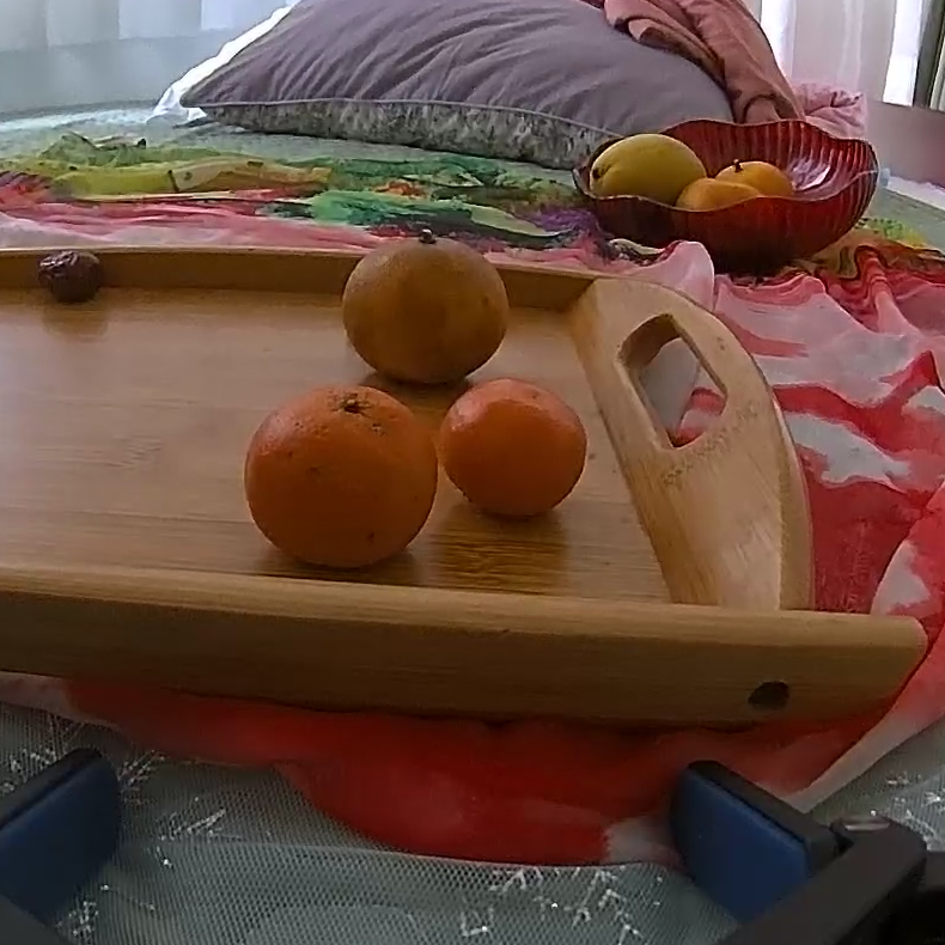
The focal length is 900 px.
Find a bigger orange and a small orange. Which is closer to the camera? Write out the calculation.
Bigger orange: at (339, 470), depth ≈ 17.6 cm
Small orange: at (512, 443), depth ≈ 20.1 cm
Depths: 17.6 < 20.1
Answer: bigger orange
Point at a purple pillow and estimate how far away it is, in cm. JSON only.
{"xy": [458, 60], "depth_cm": 89.2}
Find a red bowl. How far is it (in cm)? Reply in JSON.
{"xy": [764, 232], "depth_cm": 48.9}
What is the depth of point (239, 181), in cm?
59.8
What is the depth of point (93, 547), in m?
0.193
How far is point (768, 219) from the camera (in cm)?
48.2
